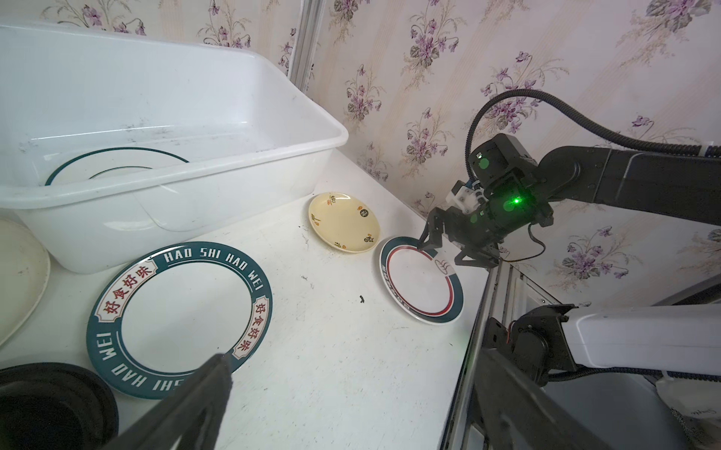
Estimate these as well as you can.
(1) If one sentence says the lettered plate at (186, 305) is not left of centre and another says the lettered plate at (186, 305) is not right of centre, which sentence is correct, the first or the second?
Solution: the second
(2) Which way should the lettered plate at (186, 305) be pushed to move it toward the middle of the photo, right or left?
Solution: right
